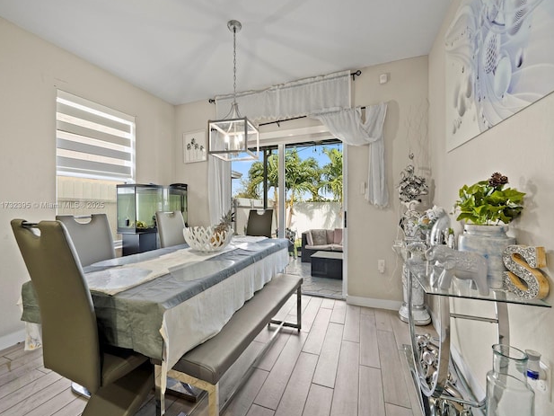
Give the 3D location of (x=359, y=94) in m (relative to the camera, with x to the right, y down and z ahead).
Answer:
(0.99, -1.37, 3.01)

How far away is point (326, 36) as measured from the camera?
8.02 ft

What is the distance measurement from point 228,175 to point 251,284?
2.38m

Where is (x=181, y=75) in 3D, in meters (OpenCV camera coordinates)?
(-1.20, -1.68, 3.14)

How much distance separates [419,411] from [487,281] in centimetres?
98

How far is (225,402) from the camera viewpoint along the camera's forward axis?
1489mm

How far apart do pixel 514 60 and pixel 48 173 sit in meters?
3.65

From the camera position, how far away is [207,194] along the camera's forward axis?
393cm

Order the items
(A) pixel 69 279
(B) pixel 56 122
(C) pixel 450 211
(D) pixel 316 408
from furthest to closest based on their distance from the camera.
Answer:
(B) pixel 56 122
(C) pixel 450 211
(D) pixel 316 408
(A) pixel 69 279

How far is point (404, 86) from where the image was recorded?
283 cm

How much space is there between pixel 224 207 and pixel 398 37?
294 cm

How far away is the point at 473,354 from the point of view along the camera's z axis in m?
1.63

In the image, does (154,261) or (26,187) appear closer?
(154,261)

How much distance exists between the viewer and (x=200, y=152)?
3944mm

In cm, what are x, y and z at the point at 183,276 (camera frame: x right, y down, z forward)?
(-52, 37, 138)

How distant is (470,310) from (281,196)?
2.46m

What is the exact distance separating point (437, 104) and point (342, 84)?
1.11 meters

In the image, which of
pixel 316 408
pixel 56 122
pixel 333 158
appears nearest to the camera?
pixel 316 408

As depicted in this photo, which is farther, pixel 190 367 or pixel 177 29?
pixel 177 29

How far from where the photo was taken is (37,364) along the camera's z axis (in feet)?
6.25

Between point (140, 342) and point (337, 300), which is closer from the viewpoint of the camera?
point (140, 342)

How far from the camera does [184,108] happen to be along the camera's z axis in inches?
159

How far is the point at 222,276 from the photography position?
1.45 m
